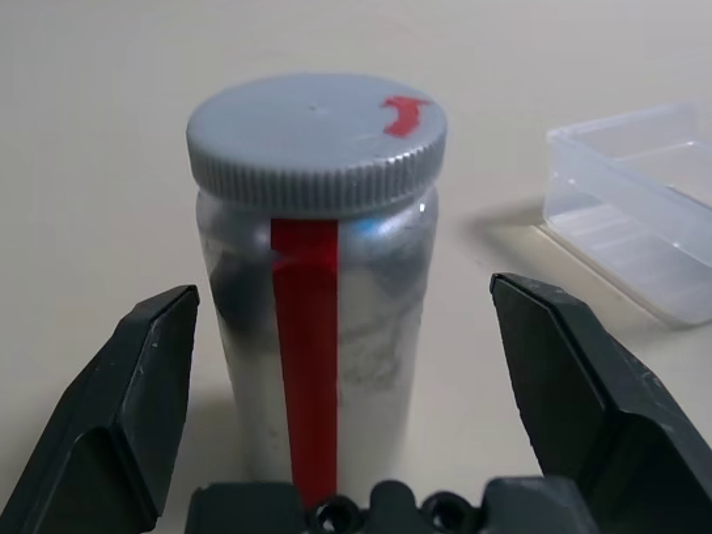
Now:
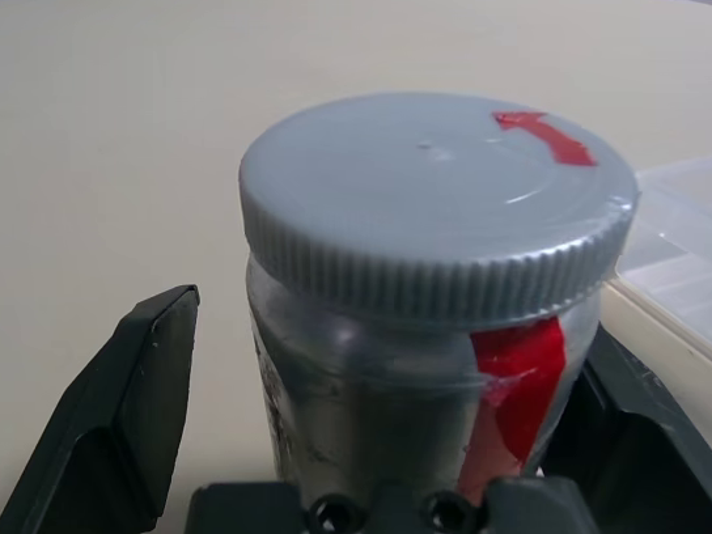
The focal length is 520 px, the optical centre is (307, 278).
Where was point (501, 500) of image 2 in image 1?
on the gripper
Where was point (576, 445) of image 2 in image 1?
on the gripper
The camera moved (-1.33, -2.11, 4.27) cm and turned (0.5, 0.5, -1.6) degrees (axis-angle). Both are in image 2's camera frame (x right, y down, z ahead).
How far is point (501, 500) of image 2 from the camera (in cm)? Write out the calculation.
Match in image 1: it moves with the camera, so can't triangulate
Depth: about 6.1 cm
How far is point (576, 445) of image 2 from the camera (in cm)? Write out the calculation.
Match in image 1: it moves with the camera, so can't triangulate
Depth: about 8.5 cm
